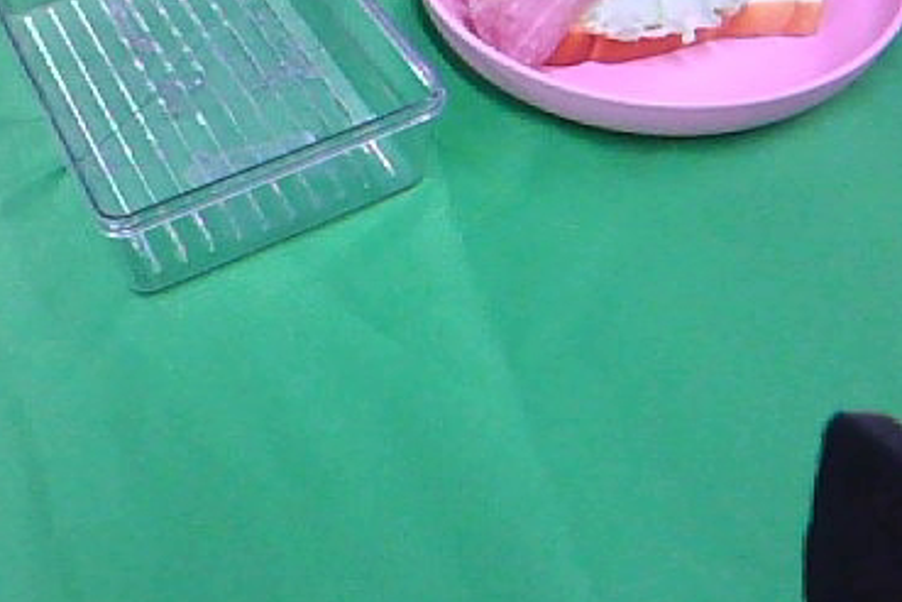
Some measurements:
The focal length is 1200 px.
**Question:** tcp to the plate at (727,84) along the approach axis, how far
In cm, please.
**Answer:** 37.4 cm

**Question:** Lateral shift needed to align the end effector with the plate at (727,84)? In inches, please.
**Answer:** right: 6.4 in

